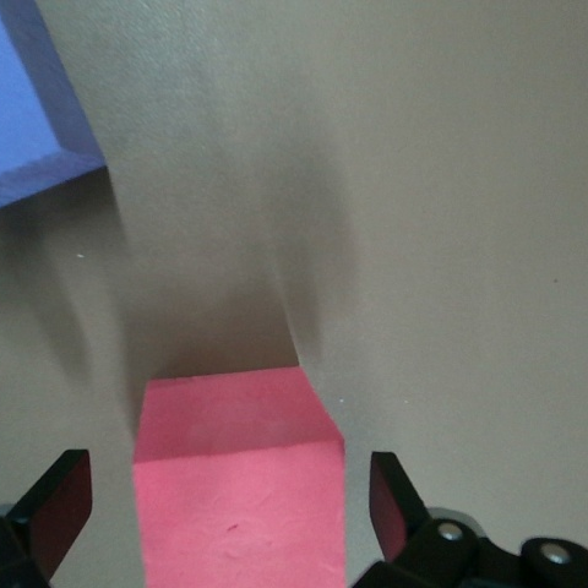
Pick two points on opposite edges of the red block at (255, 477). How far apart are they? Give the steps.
Actual size ≈ 5.9 cm
Endpoints: (135, 479), (343, 477)
Size in the image = sqrt((343 - 135)^2 + (479 - 477)^2) = 208 px
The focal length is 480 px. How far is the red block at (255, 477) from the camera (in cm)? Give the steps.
Depth = focal length * actual size / size in the image = 480 * 5.9 / 208 = 13.6 cm
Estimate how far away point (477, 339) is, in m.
0.202
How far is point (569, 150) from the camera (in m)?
0.188
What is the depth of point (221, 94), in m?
0.167
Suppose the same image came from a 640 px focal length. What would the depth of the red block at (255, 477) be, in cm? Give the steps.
Depth = focal length * actual size / size in the image = 640 * 5.9 / 208 = 18.2 cm
